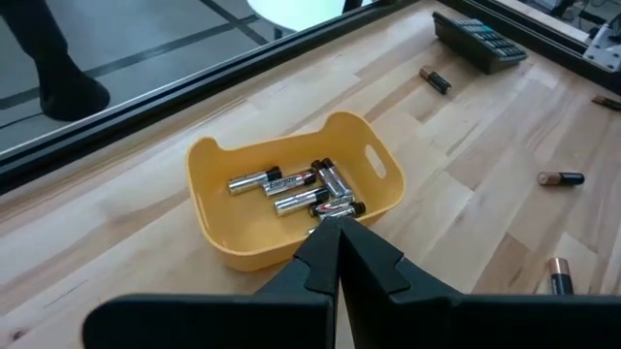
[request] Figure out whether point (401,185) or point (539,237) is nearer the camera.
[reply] Point (401,185)
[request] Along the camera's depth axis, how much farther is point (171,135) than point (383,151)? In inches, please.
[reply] 1.9 inches
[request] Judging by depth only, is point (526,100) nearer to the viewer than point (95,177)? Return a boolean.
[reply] False
